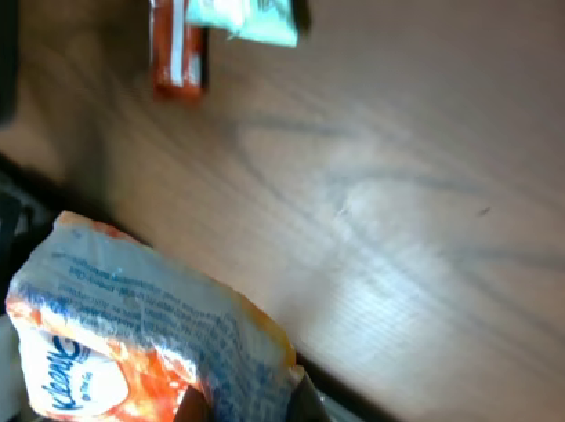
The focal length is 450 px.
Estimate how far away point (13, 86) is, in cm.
47.3
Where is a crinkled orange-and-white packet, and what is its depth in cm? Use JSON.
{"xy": [136, 330], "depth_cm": 7.7}
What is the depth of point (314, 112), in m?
0.310
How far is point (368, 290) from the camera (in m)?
0.343
